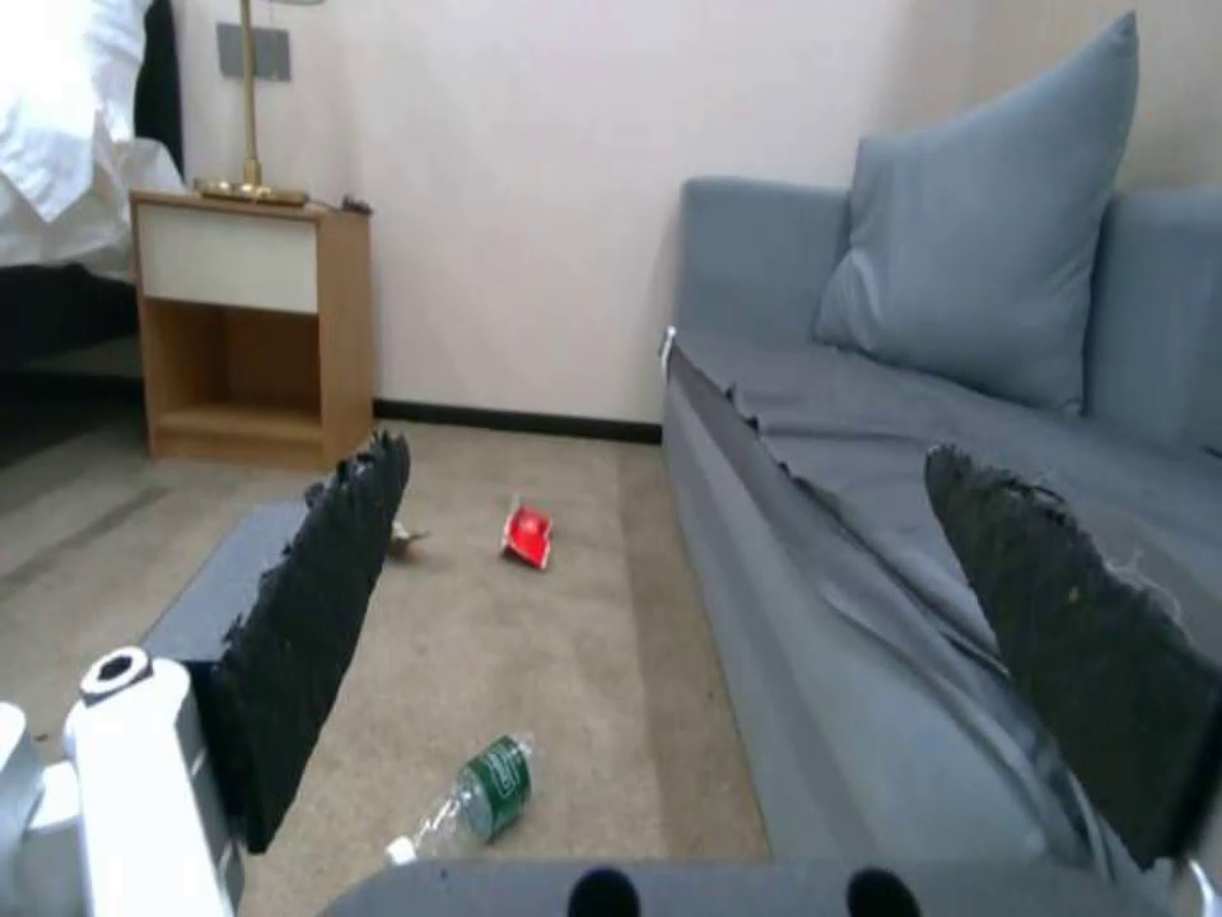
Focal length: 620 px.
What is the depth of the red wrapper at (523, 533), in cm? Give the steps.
Real size ≈ 9.3 cm
Endpoints: (505, 527), (551, 543)
Apparent size = √((551 − 505)² + (543 − 527)²) = 49 px
Distance from the camera = focal length × real size ÷ apparent size = 620 × 9.3 ÷ 49 = 117.7 cm
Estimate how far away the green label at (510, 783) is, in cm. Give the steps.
Real size ≈ 5.0 cm
Endpoints: (485, 791), (530, 778)
Apparent size = √((530 − 485)² + (791 − 778)²) = 47 px
Distance from the camera = focal length × real size ÷ apparent size = 620 × 5.0 ÷ 47 = 66.0 cm
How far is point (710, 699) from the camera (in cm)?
90.5
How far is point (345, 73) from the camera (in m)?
1.63
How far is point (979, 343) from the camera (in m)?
1.14
